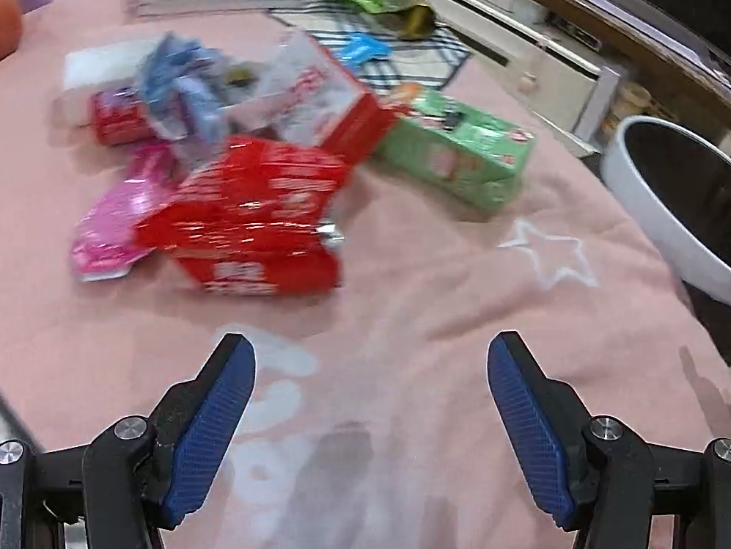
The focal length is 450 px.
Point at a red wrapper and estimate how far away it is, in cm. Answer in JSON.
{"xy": [243, 223], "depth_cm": 15.5}
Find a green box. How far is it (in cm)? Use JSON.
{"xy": [447, 144], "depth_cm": 22.5}
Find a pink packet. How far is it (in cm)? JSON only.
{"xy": [105, 249], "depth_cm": 15.7}
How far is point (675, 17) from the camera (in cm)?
91.5
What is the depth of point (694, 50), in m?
0.919
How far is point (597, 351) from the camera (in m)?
0.186
